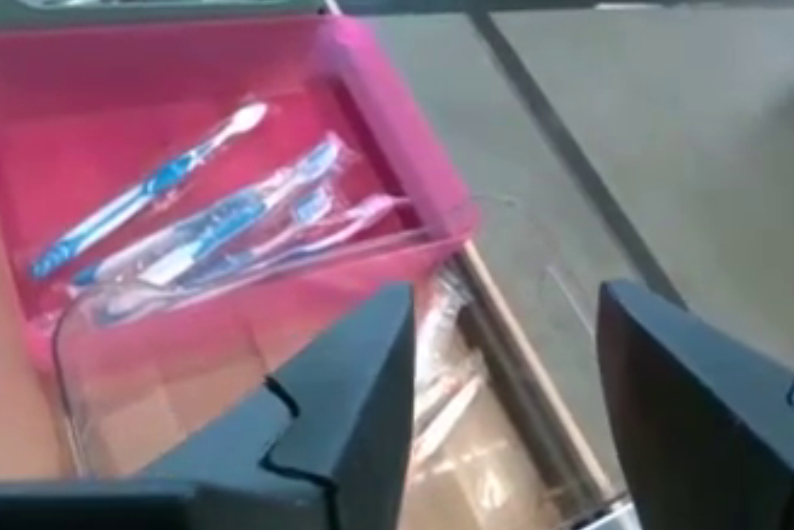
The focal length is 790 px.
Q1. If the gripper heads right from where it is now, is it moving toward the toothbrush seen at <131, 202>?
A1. Nope

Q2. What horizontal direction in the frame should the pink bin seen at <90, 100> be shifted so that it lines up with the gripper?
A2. Right

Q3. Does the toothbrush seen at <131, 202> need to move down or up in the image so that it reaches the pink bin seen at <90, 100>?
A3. Up

